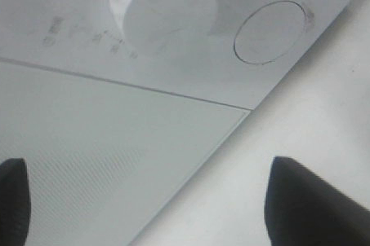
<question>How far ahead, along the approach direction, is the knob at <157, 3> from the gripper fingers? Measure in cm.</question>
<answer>3.7</answer>
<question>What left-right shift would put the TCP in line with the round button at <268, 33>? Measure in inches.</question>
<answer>2.3 to the right</answer>
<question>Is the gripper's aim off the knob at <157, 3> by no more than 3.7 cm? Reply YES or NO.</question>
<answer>NO</answer>
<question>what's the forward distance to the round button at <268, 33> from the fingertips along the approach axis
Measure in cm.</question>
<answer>7.9</answer>
